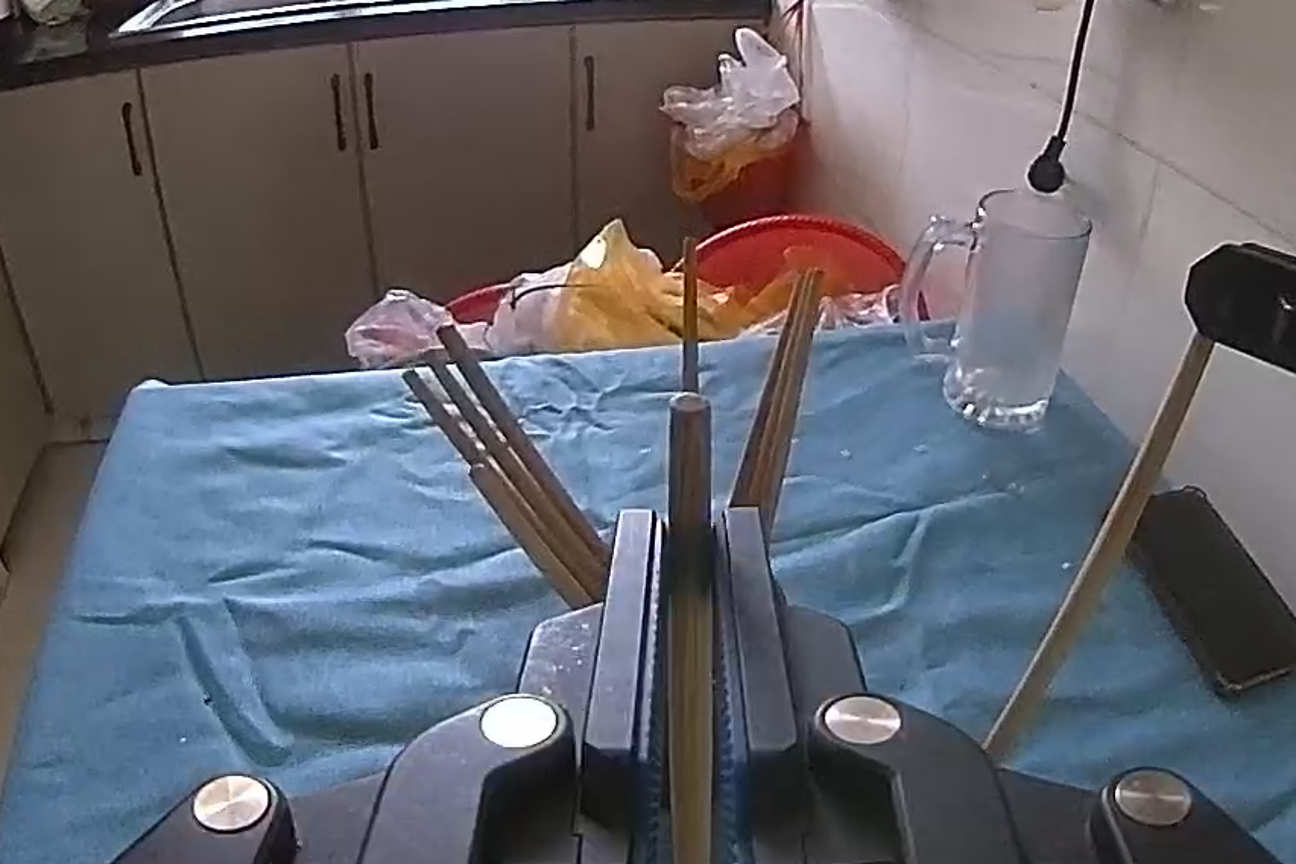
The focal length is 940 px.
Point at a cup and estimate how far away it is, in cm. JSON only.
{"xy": [1021, 239], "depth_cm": 58.1}
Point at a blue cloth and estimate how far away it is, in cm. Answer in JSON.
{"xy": [287, 588], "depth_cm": 46.6}
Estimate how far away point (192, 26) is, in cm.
137.0
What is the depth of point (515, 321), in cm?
102.9
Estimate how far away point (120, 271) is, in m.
1.463
